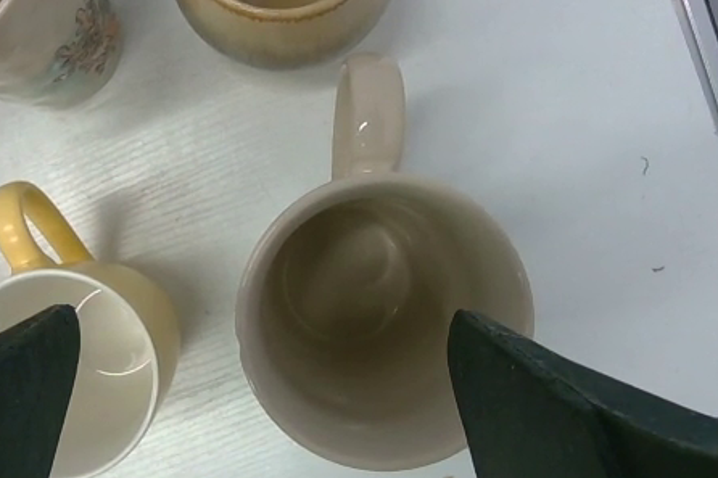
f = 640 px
<question>Does the yellow-handled mug at (94, 354) lie within pixel columns width / 2 to width?</question>
<answer>No.</answer>
<question>For the yellow-handled mug at (94, 354) to switch to the other side of the gripper, must it move left or right in the camera's view?</question>
<answer>Right.</answer>
